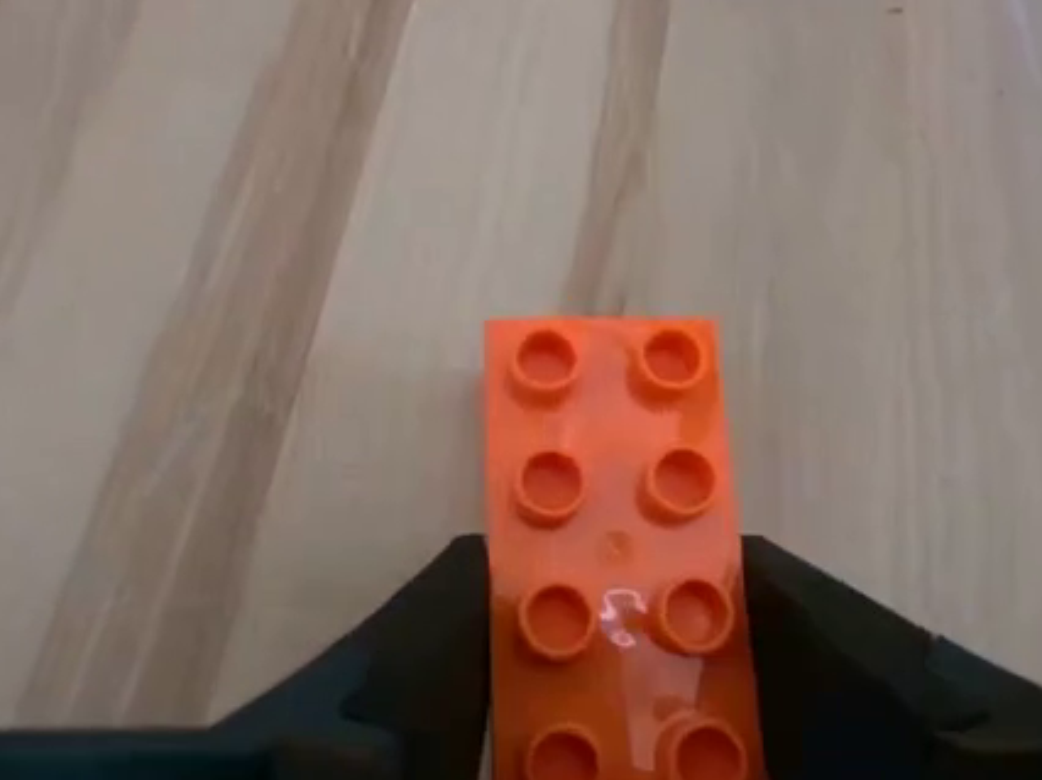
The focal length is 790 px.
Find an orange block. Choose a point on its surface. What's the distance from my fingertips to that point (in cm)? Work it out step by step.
Where the fingertips would meet: pixel (609, 565), depth ~ 10.9 cm
Orange block: pixel (622, 685), depth ~ 9.1 cm
Forward = object depth - fingertip depth = 9.1 - 10.9 = -1.8 cm
Right of the fingertips ~ 0.0 cm
Down from the fingertips ~ 1.1 cm
Distance = sqrt(forward**2 + right**2 + down**2) = sqrt((-1.8)**2 + 0.0**2 + 1.1**2) = 2.1 cm
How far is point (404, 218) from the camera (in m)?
0.134
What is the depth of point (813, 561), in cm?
11.9
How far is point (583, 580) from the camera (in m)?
0.094
